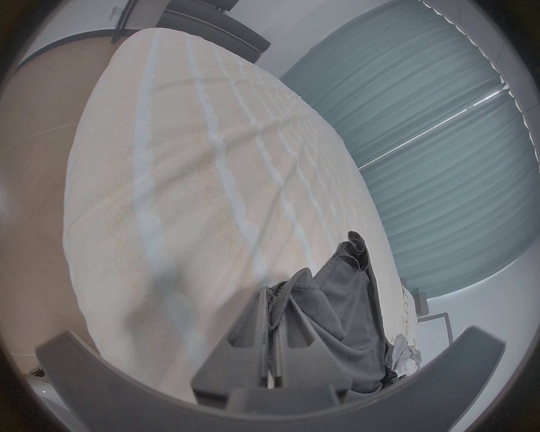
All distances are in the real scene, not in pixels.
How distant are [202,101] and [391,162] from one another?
162.8 cm

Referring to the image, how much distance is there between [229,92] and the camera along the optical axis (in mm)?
187

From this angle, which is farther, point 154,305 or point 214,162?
point 214,162

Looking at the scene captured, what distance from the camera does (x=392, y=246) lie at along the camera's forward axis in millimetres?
1242

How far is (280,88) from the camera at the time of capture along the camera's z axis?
414 millimetres

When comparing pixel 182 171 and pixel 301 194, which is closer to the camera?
pixel 182 171

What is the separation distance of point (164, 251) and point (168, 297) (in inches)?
1.18

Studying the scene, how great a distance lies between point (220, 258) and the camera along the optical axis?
0.11m

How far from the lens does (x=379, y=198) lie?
1.26 m

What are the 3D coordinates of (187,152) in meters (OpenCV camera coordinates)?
(-0.073, -0.056, 0.113)

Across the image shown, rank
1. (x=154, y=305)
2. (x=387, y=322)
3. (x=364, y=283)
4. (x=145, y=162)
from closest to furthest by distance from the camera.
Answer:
1. (x=154, y=305)
2. (x=145, y=162)
3. (x=364, y=283)
4. (x=387, y=322)

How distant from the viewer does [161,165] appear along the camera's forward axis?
0.311ft

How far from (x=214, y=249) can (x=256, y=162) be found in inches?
4.50

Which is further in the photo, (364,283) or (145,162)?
(364,283)

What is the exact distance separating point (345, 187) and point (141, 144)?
1.626 feet

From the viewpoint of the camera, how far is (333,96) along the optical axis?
1.27 m

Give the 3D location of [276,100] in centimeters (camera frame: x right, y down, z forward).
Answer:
(2.0, -29.3, 31.4)

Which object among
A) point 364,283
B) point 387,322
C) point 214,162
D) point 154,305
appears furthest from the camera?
point 387,322

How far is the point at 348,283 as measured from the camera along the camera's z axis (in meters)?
0.21

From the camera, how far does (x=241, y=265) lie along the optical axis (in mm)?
114

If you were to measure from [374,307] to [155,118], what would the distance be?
1.601ft

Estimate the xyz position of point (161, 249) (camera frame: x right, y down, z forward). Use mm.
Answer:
(-70, 22, 81)

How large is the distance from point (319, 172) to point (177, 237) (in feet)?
0.97
